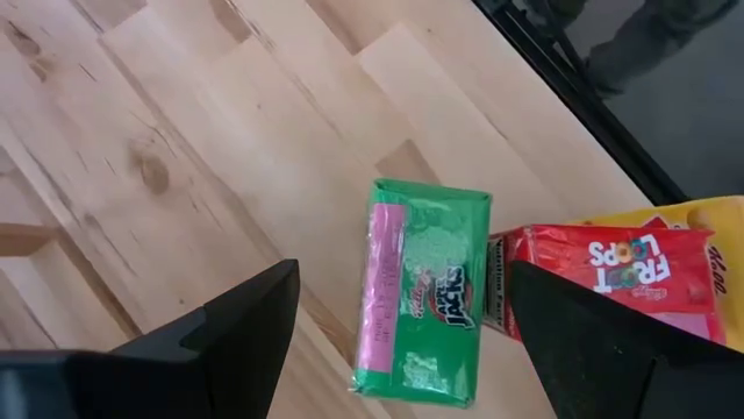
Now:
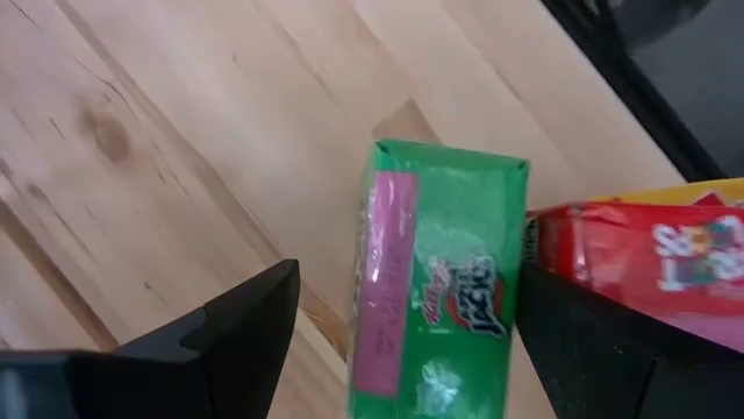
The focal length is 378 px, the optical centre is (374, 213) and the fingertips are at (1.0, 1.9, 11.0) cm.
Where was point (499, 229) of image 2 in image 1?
[468, 246]
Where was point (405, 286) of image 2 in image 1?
[396, 288]
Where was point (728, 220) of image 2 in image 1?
[646, 238]
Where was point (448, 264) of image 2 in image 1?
[428, 272]
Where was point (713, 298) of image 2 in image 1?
[637, 298]
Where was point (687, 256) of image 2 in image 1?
[613, 265]
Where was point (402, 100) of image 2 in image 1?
[402, 140]
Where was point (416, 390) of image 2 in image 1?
[404, 369]
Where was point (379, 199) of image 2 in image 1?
[377, 224]
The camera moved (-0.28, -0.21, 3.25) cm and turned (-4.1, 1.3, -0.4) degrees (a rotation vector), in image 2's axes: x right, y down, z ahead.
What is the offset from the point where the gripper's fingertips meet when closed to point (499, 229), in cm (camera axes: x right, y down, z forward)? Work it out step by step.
Match in image 1: (468, 246)
Lens distortion: small
With the camera's turn undone = (468, 246) rotated by (4.1, -1.3, 0.4) degrees = (458, 219)
Shift in x = 458 - 499 = -41 px
Pixels from centre = 458 - 374 = 84 px
Depth = (focal length · move right - pixels from centre · move ahead) / shift = (378 · (-0.28) - 84 · 3.25) / (-41) = (-105.84 - 273) / (-41) = -378.84 / (-41) = 9.2 cm
Right of the camera = (x - centre x) · depth / focal length = (499 - 374) · 9.2 / 378 = 3.0 cm
Down from the camera = (y - centre y) · depth / focal length = (229 - 213) · 9.2 / 378 = 0.4 cm
Offset = (right, down, depth) - fingertips = (3.0, 0.4, 9.2) - (1.0, 1.9, 11.0) = (2.0, -1.5, -1.8) cm
Between the fingers? no
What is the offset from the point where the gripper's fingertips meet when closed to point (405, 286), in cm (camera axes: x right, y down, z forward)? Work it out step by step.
Match in image 1: (396, 288)
Lens distortion: small
With the camera's turn undone = (396, 288) rotated by (4.1, -1.3, 0.4) degrees = (387, 260)
Shift in y = 260 - 286 = -26 px
Pixels from centre = 260 - 213 = 47 px
Depth = (focal length · move down - pixels from centre · move ahead) / shift = (378 · (-0.21) - 47 · 3.25) / (-26) = (-79.38 - 152.75) / (-26) = -232.13 / (-26) = 8.9 cm
Right of the camera = (x - centre x) · depth / focal length = (405 - 374) · 8.9 / 378 = 0.7 cm
Down from the camera = (y - centre y) · depth / focal length = (286 - 213) · 8.9 / 378 = 1.7 cm
Offset = (right, down, depth) - fingertips = (0.7, 1.7, 8.9) - (1.0, 1.9, 11.0) = (-0.3, -0.2, -2.1) cm
Between the fingers? yes
